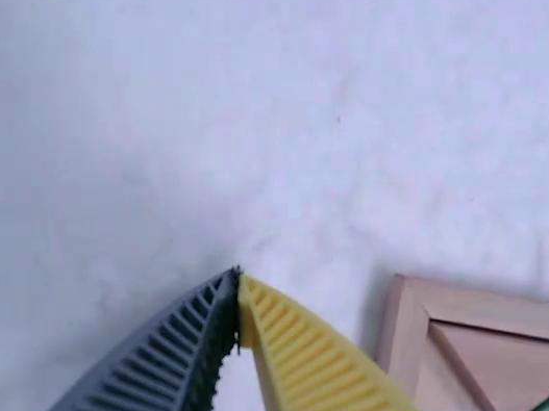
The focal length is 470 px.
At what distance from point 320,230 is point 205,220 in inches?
1.17

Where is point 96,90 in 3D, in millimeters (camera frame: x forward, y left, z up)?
(116, 44, 29)

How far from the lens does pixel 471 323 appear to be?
4.71 inches

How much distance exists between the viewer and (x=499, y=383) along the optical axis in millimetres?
121

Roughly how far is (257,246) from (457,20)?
78mm

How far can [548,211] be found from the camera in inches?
5.08

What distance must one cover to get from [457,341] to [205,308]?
63 mm

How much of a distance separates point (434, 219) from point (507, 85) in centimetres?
4.0

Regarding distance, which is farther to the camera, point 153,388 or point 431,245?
point 431,245

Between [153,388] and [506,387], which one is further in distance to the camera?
[506,387]

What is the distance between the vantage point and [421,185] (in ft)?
0.412

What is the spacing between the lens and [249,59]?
120 millimetres

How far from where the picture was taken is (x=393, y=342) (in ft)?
0.388

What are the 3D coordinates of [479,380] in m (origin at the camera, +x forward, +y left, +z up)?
(0.120, -0.050, -0.043)

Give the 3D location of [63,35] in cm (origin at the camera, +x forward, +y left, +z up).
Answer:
(11.5, 5.2, 4.2)

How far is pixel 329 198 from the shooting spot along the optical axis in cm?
12.3

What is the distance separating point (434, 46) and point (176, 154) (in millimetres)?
72

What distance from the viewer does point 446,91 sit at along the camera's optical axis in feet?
0.411

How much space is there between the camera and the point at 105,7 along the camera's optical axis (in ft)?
0.381

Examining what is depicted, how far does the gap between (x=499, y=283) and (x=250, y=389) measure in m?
0.071
